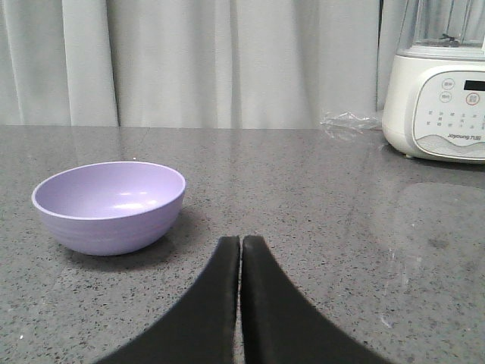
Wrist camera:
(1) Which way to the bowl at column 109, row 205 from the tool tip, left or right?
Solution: left
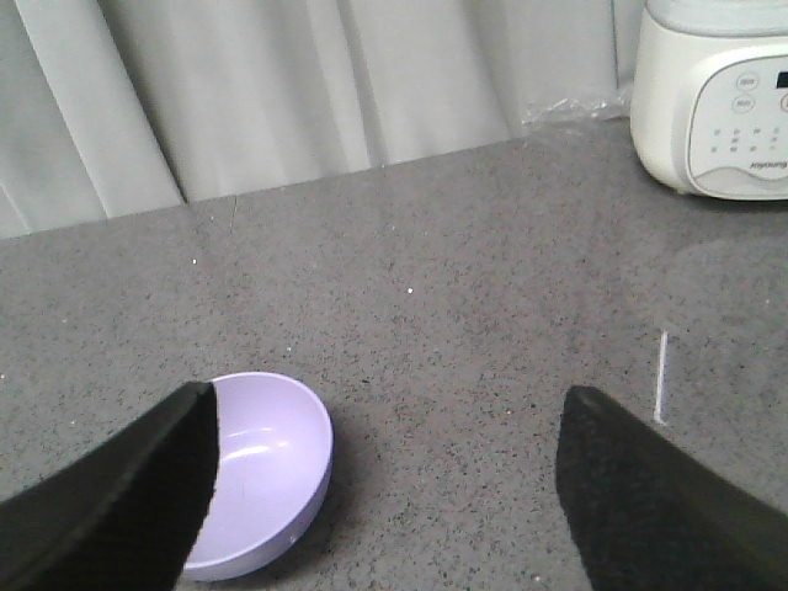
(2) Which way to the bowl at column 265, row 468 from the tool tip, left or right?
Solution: left
